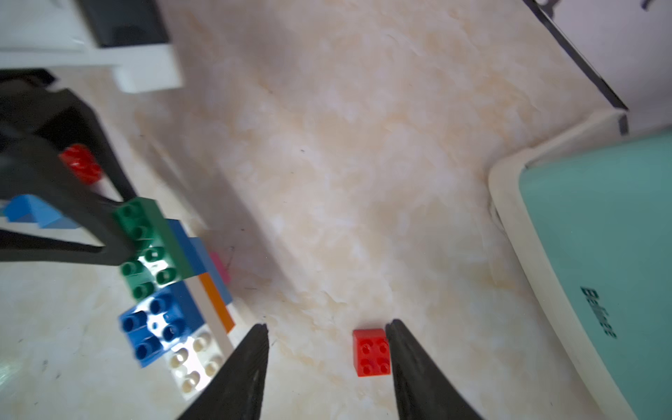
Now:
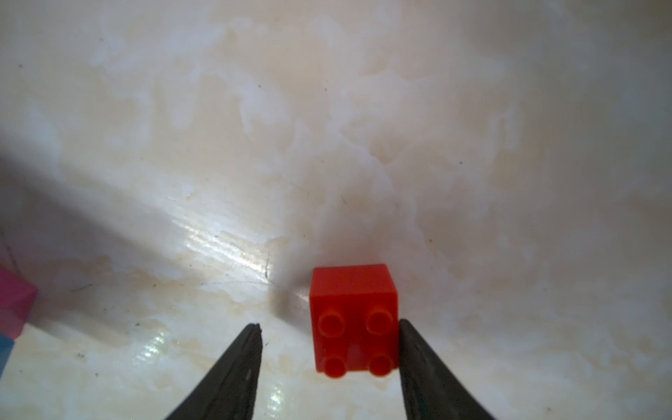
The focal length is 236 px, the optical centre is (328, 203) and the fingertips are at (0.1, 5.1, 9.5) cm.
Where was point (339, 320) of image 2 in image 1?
[368, 349]
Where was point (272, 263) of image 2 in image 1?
[337, 313]
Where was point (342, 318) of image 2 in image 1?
[369, 348]
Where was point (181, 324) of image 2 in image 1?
[284, 325]
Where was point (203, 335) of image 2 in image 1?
[292, 334]
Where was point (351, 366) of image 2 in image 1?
[373, 370]
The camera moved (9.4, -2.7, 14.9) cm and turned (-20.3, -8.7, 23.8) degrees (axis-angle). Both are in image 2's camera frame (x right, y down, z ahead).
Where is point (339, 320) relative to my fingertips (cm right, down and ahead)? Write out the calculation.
In image 1: (368, 349)
Lens distortion: small, but non-square pixels can throw off triangulation
Estimated depth ≈ 8.3 cm
Right of the camera ≈ 0.4 cm
Down from the camera ≈ 3.9 cm
Offset = (right, down, depth) - fingertips = (0.4, 3.9, 8.3) - (0.1, 5.1, 9.5) = (0.3, -1.2, -1.2) cm
If I closed now, would that point be between the fingertips? maybe
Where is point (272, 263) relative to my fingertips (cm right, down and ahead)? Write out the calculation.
In image 1: (337, 313)
Lens distortion: small
Corrected for the turn = (337, 313) rotated by (20.3, 8.7, -23.8) degrees = (395, 207)
Disparity in x = 395 - 272 = 123 px
Pixels from centre = 395 - 328 = 67 px
Depth = (focal length · move right - pixels from centre · move ahead) / disparity = (236 · 9.4 - 67 · 14.9) / 123 = (2218.4 - 998.3) / 123 = 1220.1 / 123 = 9.9 cm
Right of the camera ≈ -2.4 cm
Down from the camera ≈ 2.3 cm
Offset = (right, down, depth) - fingertips = (-2.4, 2.3, 9.9) - (0.1, 5.1, 9.5) = (-2.5, -2.8, 0.4) cm
If I closed now, would that point be between the fingertips? no
